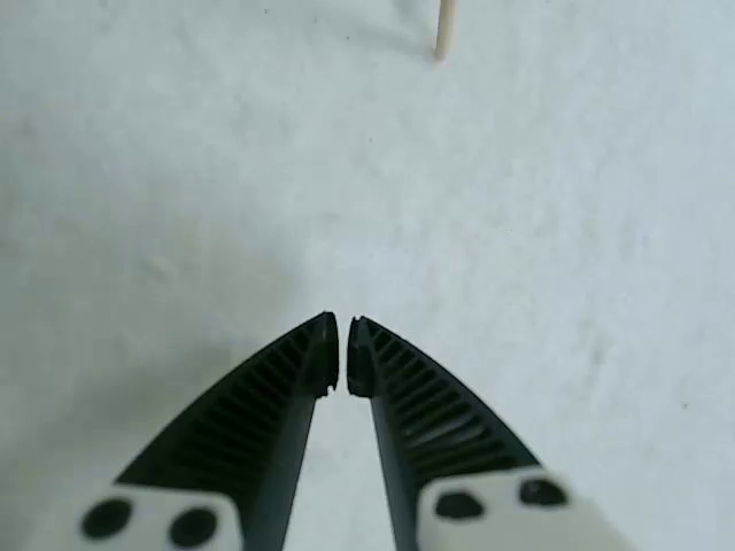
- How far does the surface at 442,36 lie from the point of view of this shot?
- 17.4 cm
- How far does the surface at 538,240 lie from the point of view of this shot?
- 18.5 cm
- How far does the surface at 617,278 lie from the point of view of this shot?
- 19.8 cm
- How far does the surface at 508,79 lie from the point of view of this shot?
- 18.3 cm
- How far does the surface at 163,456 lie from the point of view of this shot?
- 8.8 cm
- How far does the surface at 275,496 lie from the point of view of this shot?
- 8.8 cm
